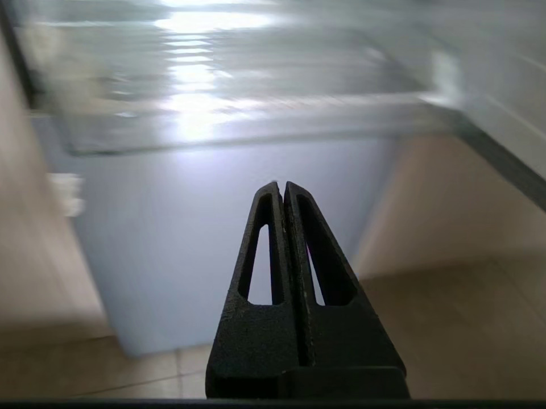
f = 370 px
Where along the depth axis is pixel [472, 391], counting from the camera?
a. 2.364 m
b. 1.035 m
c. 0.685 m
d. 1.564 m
b
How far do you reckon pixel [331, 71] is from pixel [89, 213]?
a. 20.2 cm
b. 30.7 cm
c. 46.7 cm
c
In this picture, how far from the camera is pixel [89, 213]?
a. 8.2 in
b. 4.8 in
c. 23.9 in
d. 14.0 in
c
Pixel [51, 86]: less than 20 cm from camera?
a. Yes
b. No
b
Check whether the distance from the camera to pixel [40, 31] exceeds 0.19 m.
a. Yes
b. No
a
